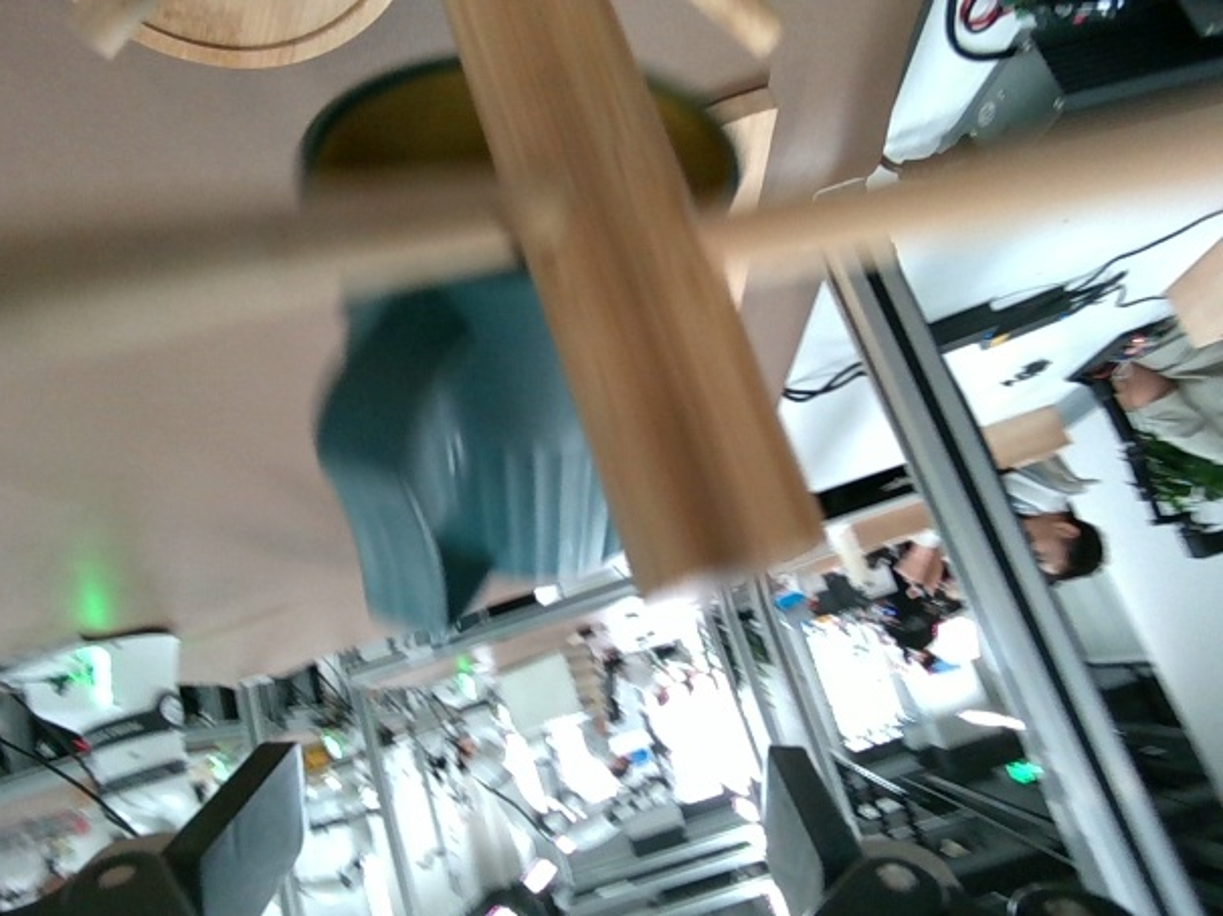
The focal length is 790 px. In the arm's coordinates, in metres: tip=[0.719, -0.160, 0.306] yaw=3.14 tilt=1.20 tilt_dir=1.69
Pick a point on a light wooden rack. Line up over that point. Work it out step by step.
Light wooden rack: at (627, 304)
Going straight down, the gripper lands at: (466, 566)
Error right in the picture ≈ 0.040 m
Error up in the picture ≈ 0.070 m
Picture right, in the arm's axes = (cos(yaw), sin(yaw)) = (cos(3.14), sin(3.14)) = (-1.000, 0.002)
Picture up, in the arm's axes = (-sin(yaw), cos(yaw)) = (-0.002, -1.000)
Move = error right × picture right + error up × picture up = 0.040 × (-1.000, 0.002) + 0.070 × (-0.002, -1.000) = (-0.040, -0.070) m
New position = tip + move = (0.719, -0.160) + (-0.040, -0.070) = (0.679, -0.230) m
Length of the move = √((-0.040)² + (-0.070)²) = 0.081 m
Lined up before moving (within 0.02 m)? 0.081 ≥ 0.02, so no
